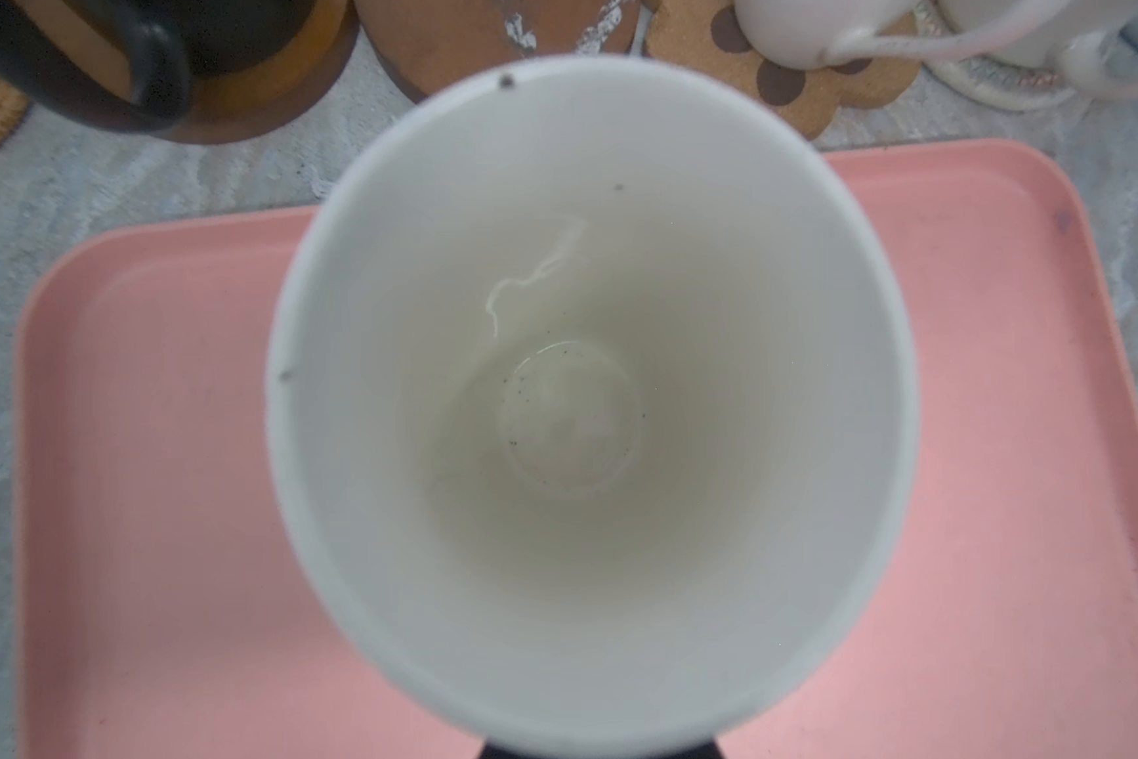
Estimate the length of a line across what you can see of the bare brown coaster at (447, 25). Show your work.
True size ≈ 9.8 cm
Edge pixels: (369, 38), (632, 38)
Size in pixels = 632 - 369 = 263 px
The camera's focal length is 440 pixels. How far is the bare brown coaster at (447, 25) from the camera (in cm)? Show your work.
Distance = focal length × true size / size in pixels = 440 × 9.8 / 263 = 16.4 cm
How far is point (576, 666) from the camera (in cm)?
6.6
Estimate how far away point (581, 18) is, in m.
0.17
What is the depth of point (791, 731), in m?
0.15
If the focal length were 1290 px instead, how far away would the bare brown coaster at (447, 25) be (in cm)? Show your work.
Distance = focal length × true size / size in pixels = 1290 × 9.8 / 263 = 48.1 cm
